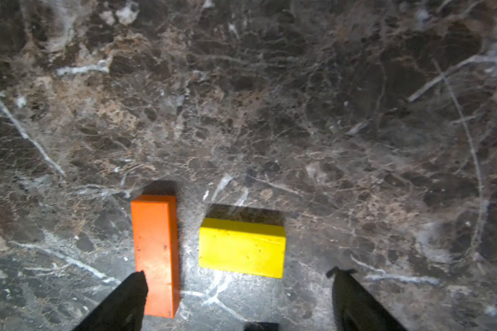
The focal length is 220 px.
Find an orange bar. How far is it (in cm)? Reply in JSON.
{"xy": [156, 255], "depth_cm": 16.4}
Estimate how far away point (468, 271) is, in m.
0.151
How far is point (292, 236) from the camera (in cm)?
16.4
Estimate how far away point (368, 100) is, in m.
0.142
